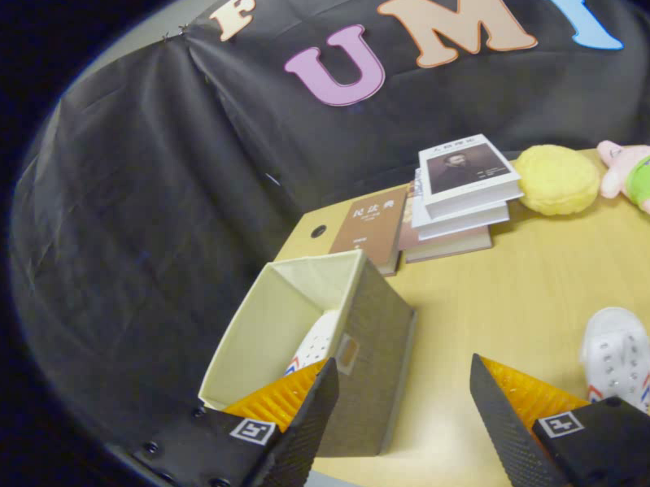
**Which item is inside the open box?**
A white shoe is inside the open box.

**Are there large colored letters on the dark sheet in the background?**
Yes, large colored letters are on the dark sheet.

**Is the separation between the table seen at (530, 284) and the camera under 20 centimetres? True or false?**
False

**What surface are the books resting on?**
A light wood-colored table

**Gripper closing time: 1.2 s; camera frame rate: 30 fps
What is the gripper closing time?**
The gripper closing time is 1.2 s.

